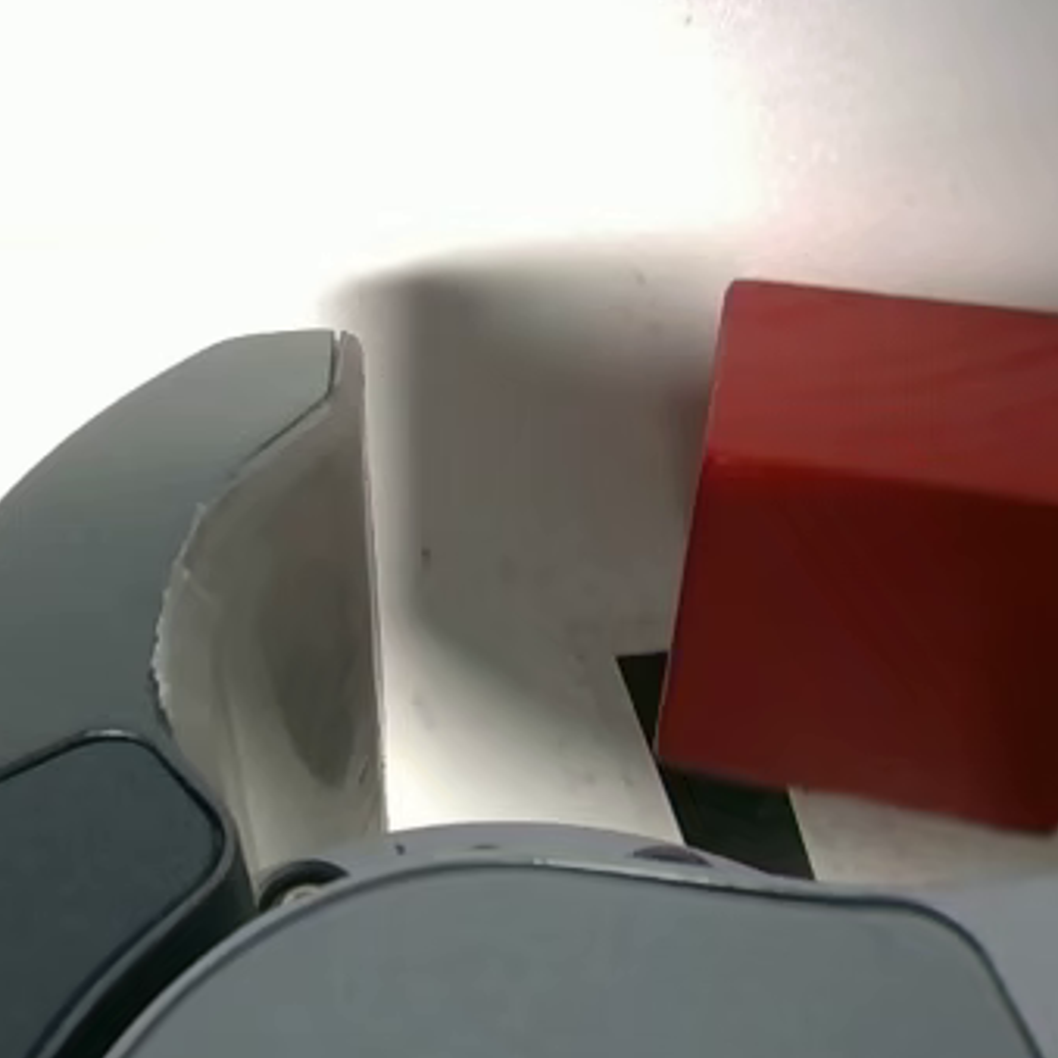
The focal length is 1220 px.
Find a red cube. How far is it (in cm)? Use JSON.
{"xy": [919, 550], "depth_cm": 10.9}
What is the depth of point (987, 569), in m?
0.108
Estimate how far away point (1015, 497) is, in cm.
10.5
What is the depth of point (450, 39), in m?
0.139
